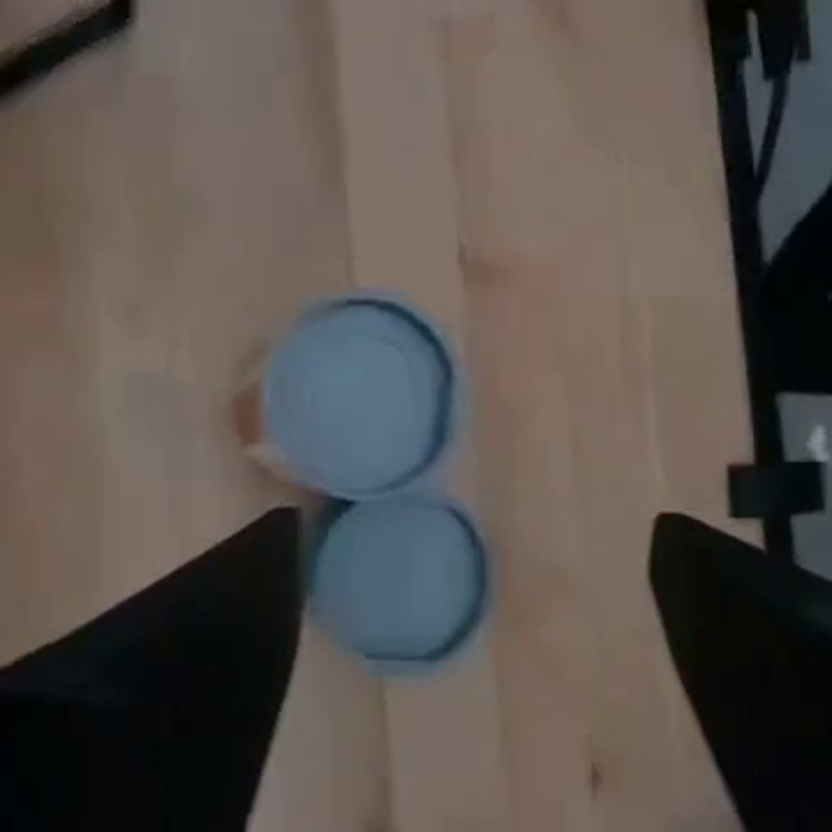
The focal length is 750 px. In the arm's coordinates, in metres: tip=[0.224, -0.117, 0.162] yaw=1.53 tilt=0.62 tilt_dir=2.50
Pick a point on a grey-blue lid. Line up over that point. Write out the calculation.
Grey-blue lid: at (361, 368)
Spot straight below the gripper: (273, 543)
Offset right in the image ≈ 0.015 m
Offset up in the image ≈ 0.054 m
Image right, in the arm's axes = (cos(yaw), sin(yaw)) = (cos(1.53), sin(1.53)) = (0.041, 0.999)
Image up, in the arm's axes = (-sin(yaw), cos(yaw)) = (-0.999, 0.041)
Move = offset right × image right + offset up × image up = 0.015 × (0.041, 0.999) + 0.054 × (-0.999, 0.041) = (-0.053, 0.017) m
Target = tip + move = (0.224, -0.117) + (-0.053, 0.017) = (0.171, -0.100) m
Distance to move = √((-0.053)² + 0.017²) = 0.056 m
Lined up before the move (within 0.02 m)? 0.056 ≥ 0.02, so no
